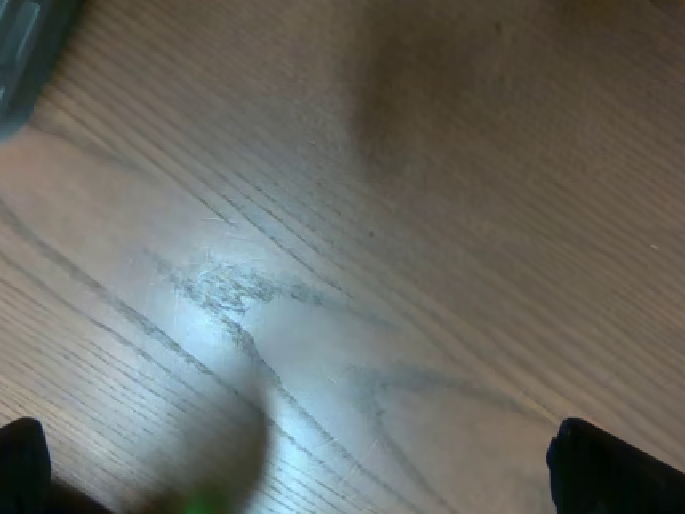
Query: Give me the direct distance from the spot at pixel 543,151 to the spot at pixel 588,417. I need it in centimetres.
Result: 13.6 centimetres.
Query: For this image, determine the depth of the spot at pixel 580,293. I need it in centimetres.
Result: 26.1 centimetres.
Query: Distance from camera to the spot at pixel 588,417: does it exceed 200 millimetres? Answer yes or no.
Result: Yes.
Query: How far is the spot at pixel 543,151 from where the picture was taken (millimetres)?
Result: 248 millimetres.
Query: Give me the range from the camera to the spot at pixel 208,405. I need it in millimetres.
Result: 277 millimetres.
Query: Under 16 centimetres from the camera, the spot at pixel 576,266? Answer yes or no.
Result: No.
